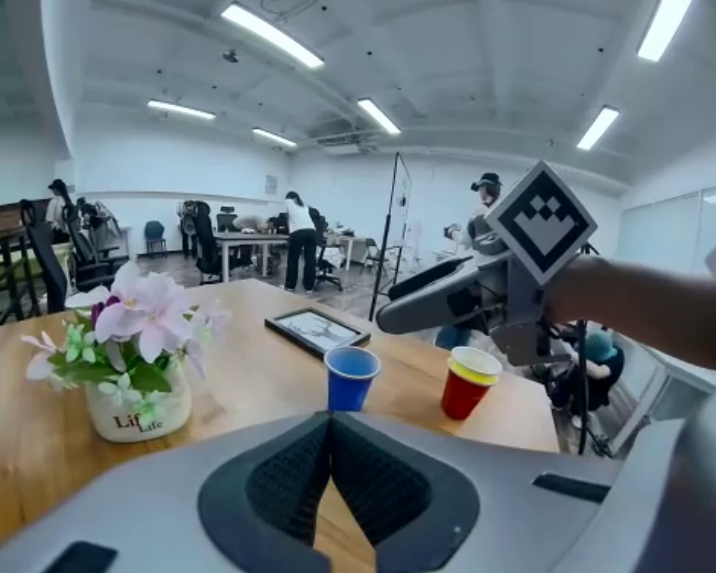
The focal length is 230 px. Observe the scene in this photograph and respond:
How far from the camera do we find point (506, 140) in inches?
149.41

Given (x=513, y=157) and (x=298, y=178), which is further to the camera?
(x=298, y=178)

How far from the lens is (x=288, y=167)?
6481mm

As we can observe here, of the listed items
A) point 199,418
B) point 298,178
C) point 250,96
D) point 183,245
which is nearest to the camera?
point 199,418

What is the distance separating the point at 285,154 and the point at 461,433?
764.0 centimetres

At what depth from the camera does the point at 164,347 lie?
0.502 feet

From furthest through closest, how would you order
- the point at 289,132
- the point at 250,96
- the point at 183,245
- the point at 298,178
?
the point at 298,178 > the point at 289,132 > the point at 183,245 > the point at 250,96

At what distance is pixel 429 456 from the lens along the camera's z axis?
6.1cm

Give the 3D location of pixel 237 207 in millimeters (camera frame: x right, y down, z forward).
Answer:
(-3078, -2129, 5371)

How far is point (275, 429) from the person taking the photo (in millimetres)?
78

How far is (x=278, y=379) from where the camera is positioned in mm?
336

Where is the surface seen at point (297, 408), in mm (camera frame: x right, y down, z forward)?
(-81, 169, 284)

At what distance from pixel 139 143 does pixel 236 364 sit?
563.5 cm

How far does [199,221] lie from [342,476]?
2.877 meters

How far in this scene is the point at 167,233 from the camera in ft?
13.258

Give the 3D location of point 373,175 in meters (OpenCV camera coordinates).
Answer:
(0.417, -2.743, 5.460)

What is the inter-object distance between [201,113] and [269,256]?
119.69 inches

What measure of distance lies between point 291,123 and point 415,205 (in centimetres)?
361.8

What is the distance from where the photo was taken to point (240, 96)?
139.24 inches

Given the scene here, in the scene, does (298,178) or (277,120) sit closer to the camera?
(277,120)

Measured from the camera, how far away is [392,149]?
5026 mm

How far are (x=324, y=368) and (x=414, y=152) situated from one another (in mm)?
5755

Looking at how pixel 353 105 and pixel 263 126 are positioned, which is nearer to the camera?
pixel 353 105
